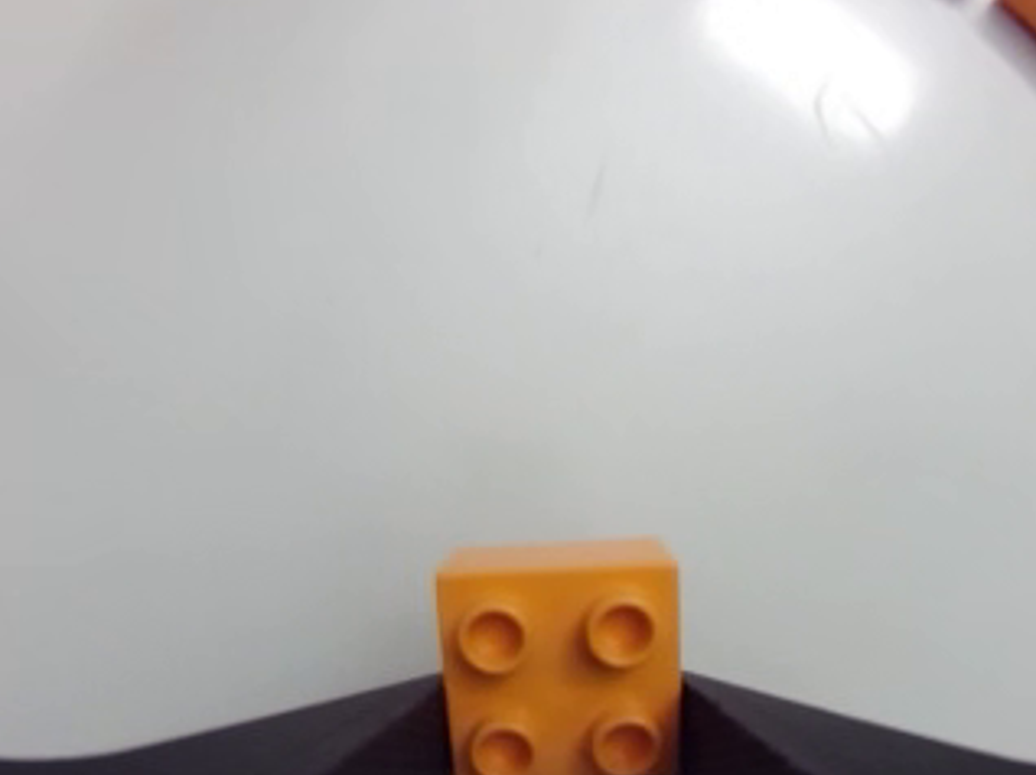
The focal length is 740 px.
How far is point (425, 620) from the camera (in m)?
0.15
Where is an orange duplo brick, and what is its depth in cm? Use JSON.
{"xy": [561, 610], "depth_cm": 10.0}
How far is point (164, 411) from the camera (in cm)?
14.7
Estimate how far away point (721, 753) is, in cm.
8.2
